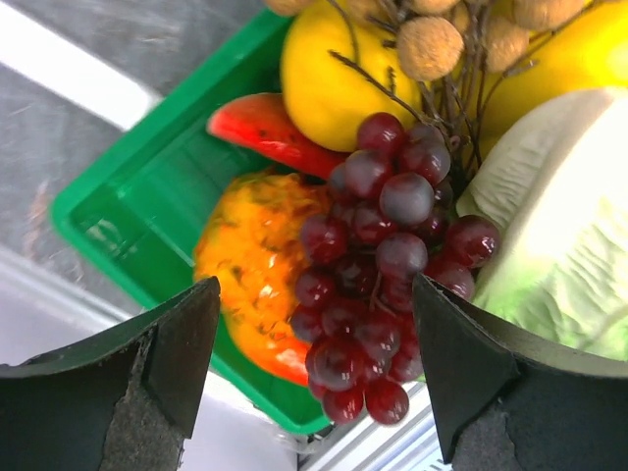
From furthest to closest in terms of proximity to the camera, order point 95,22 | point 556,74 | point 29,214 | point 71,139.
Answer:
1. point 29,214
2. point 71,139
3. point 95,22
4. point 556,74

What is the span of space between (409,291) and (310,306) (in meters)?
0.052

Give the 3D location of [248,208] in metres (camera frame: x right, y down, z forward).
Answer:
(-0.037, -0.015, 0.200)

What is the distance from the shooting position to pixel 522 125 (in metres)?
0.156

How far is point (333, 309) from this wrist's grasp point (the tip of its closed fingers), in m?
0.032

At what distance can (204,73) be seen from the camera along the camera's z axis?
19.7 centimetres

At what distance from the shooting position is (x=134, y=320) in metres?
0.102

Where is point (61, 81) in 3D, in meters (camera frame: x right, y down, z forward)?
(-0.157, -0.094, 0.231)

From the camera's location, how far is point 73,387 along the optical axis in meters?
0.061

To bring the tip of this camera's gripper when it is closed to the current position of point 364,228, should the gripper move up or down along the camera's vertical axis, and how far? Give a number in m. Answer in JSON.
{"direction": "up", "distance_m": 0.022}

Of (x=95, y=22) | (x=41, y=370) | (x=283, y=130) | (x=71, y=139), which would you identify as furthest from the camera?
(x=71, y=139)

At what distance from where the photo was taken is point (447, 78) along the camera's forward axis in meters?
0.169

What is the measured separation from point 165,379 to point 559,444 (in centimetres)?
8.6

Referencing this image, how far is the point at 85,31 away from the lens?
0.240m

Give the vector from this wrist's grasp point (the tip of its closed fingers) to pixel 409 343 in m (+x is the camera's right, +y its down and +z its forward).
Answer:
(0.040, 0.027, 0.015)

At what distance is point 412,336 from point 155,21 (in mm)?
240

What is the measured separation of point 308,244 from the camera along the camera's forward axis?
0.588ft

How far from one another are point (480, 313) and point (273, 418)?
0.238 m

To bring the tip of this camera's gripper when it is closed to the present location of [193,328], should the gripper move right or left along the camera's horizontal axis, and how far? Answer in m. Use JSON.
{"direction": "left", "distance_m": 0.037}

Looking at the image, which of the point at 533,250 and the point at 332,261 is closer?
the point at 533,250

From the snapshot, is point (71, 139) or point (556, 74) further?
point (71, 139)

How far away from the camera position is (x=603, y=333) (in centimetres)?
15.0

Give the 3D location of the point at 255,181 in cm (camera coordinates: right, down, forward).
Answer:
(-3.5, -3.1, 21.3)

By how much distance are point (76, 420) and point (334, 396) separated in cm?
13.5

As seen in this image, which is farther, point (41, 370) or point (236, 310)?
point (236, 310)

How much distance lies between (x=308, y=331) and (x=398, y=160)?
0.090m

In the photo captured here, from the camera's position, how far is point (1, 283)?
32.5 cm
